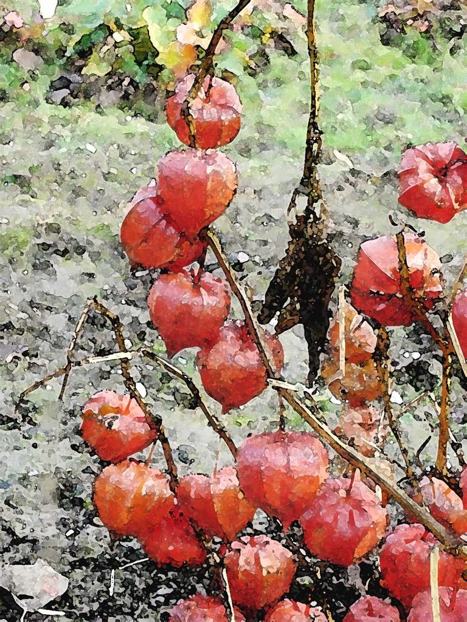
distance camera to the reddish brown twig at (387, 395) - 65.3 cm
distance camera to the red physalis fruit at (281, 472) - 57.6 cm
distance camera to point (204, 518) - 69.8 cm
